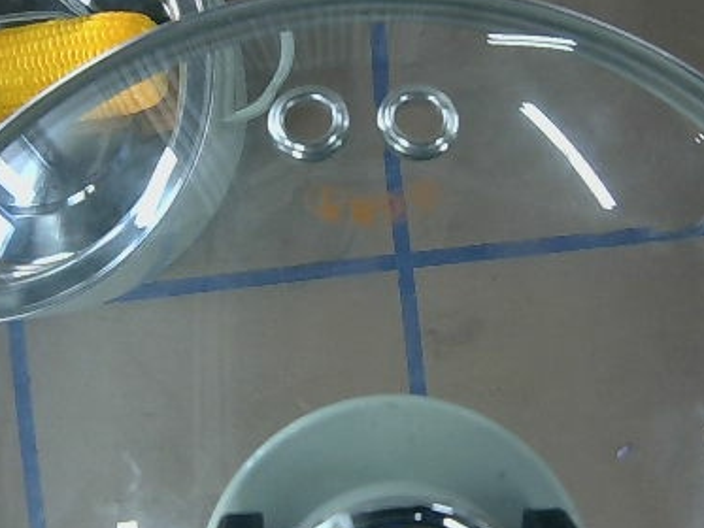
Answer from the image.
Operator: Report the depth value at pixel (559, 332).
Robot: The camera is 51.9 centimetres from pixel (559, 332).
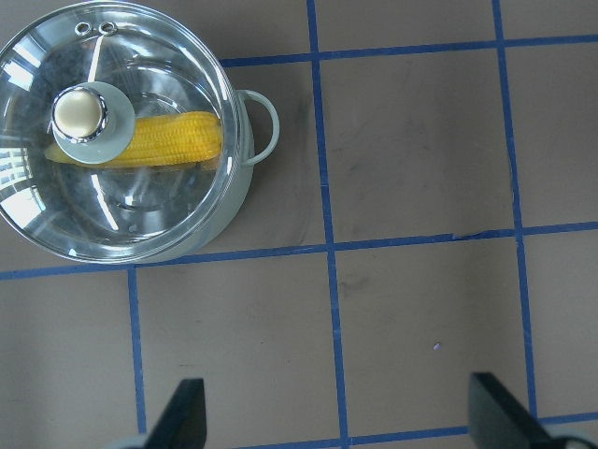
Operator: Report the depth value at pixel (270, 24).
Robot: The camera is 53.3 centimetres from pixel (270, 24).
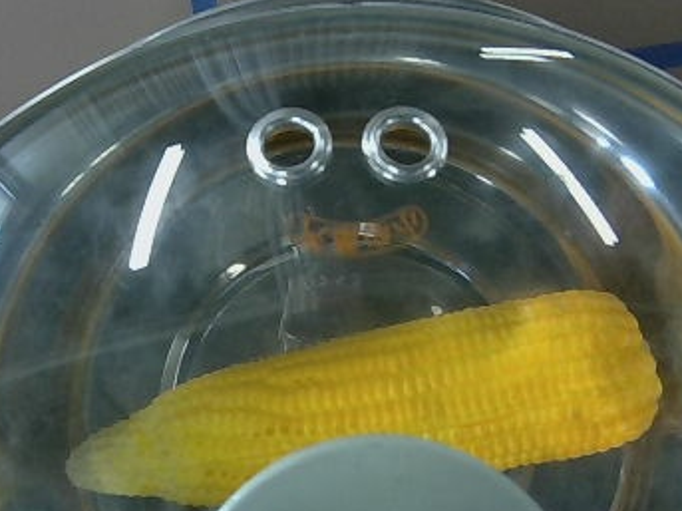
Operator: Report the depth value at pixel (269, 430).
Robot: The camera is 26.5 centimetres from pixel (269, 430).
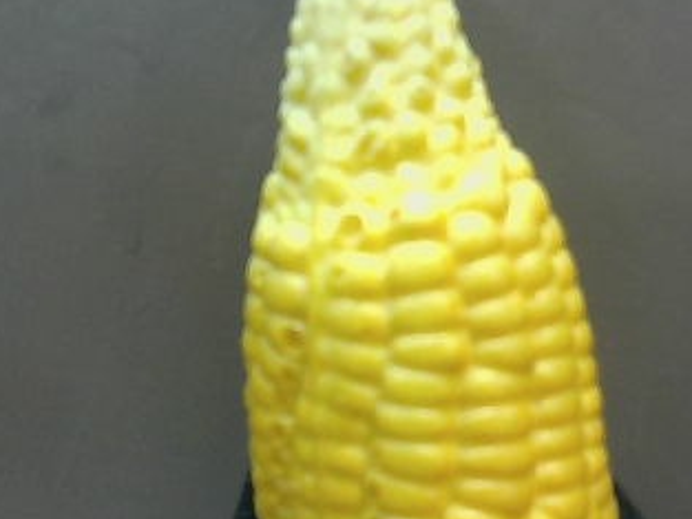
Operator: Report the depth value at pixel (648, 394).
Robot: The camera is 14.9 centimetres from pixel (648, 394).
